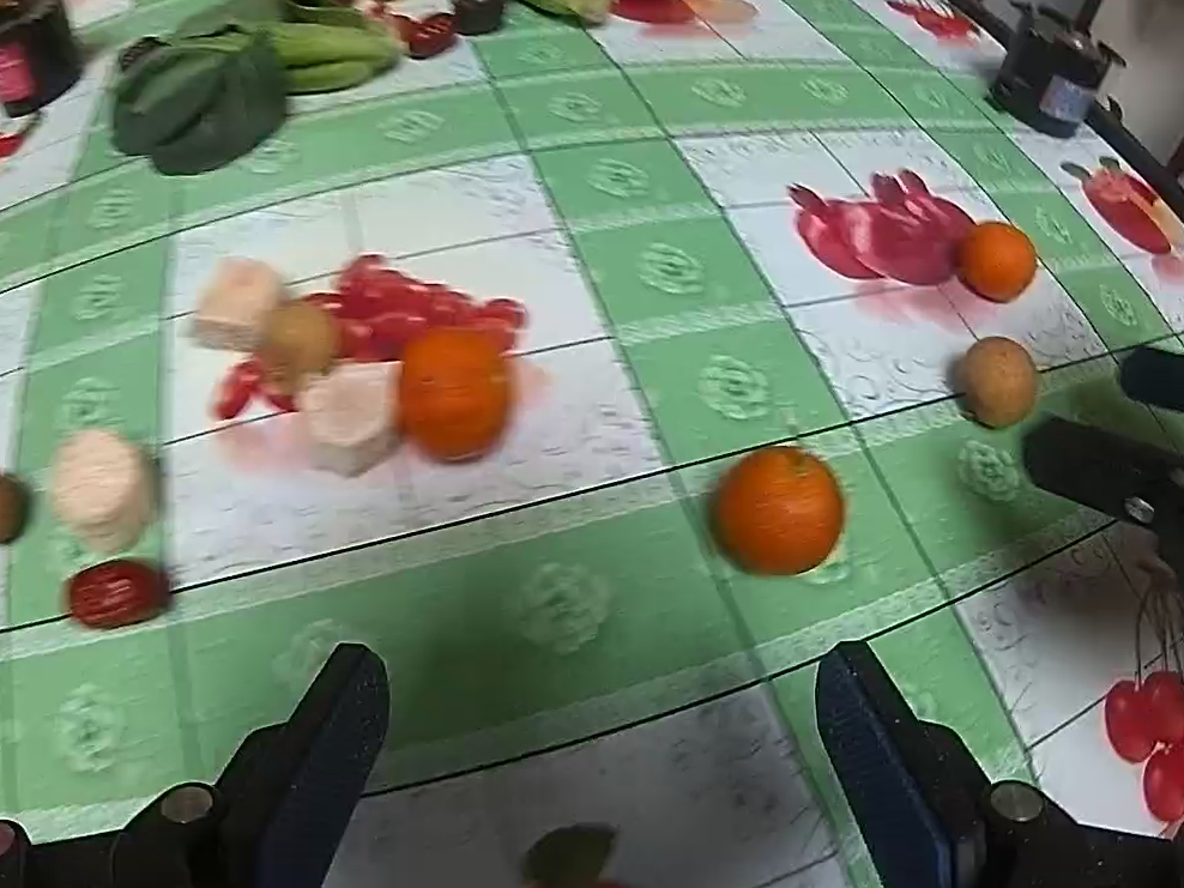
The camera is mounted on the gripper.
(1) If the image were rotated 180 degrees in its own plane, which side of the red date at (x=107, y=596) would the big orange at (x=779, y=499) be on, left or right?
Solution: left
(2) If the camera pans right, will the red date at (x=107, y=596) drift toward the middle of the frame?
Solution: no
